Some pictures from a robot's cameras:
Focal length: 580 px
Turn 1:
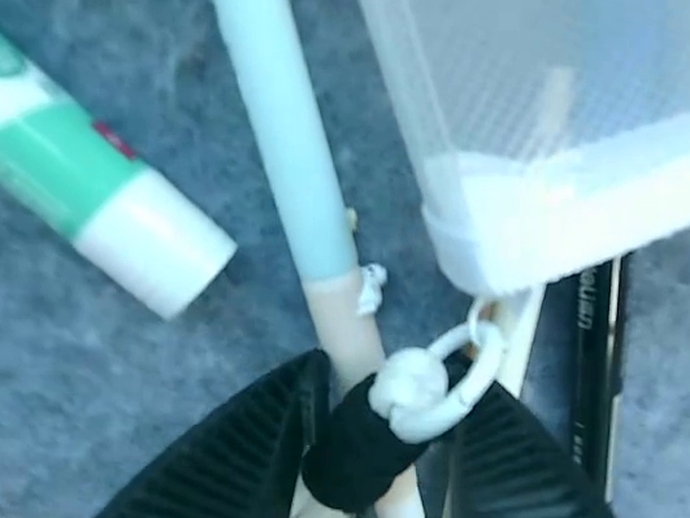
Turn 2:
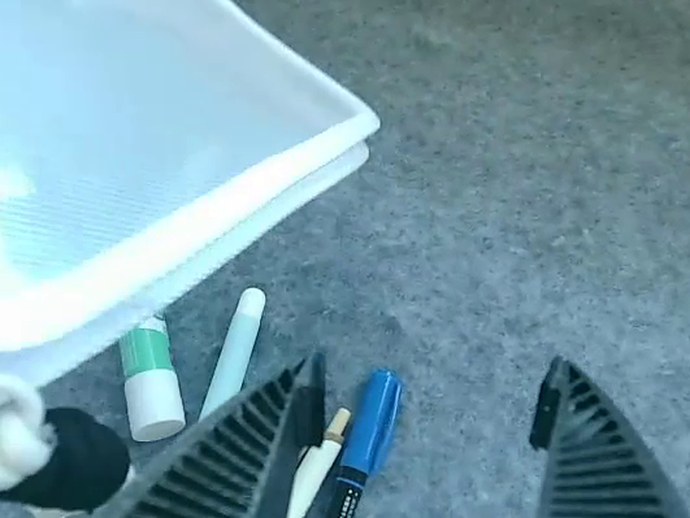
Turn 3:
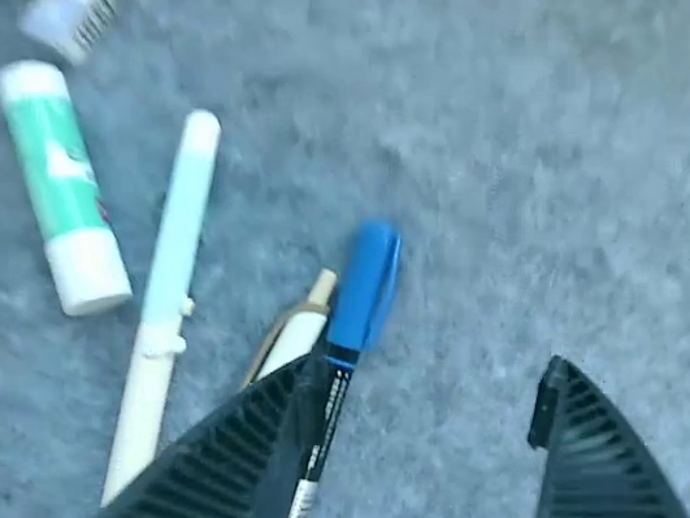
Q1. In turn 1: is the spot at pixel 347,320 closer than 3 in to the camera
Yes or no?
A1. no

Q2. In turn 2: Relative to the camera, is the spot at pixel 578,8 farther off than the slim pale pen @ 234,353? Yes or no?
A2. yes

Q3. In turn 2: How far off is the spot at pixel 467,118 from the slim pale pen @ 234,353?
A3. 7.2 in

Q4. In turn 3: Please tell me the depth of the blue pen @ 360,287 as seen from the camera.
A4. 7.0 in

